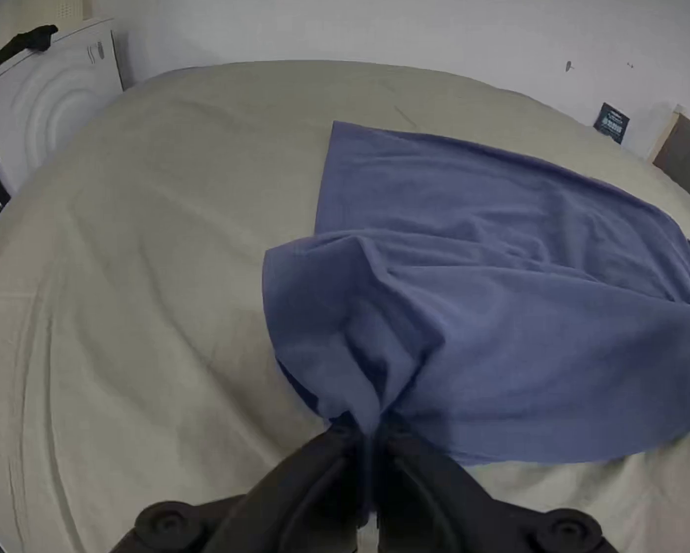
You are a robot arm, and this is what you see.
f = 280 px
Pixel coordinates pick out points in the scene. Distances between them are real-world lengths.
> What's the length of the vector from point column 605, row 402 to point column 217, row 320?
9.5 inches
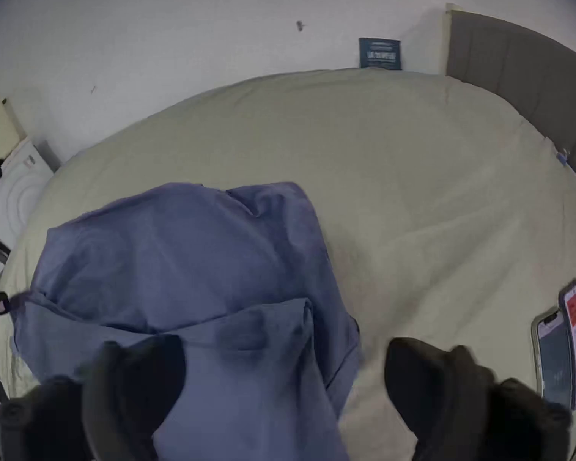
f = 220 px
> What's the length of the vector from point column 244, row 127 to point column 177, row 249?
11.2 inches
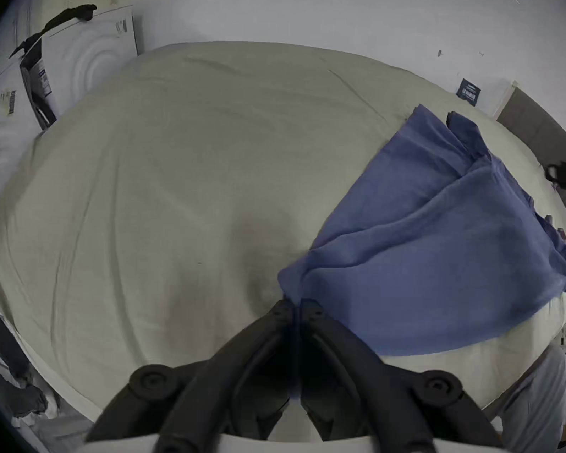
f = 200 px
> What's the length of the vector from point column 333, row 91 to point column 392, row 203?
10.3 inches
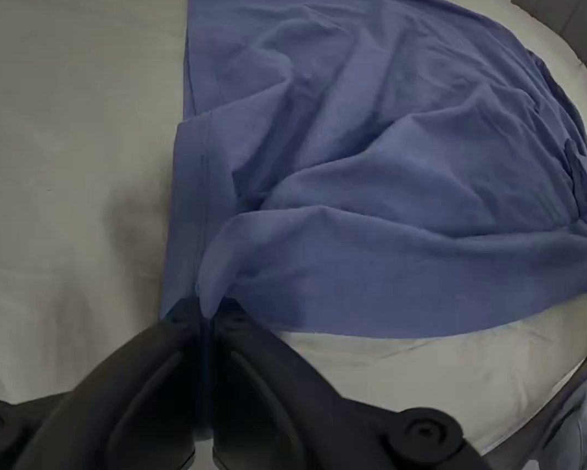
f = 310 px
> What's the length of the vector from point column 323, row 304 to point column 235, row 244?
2.0 inches
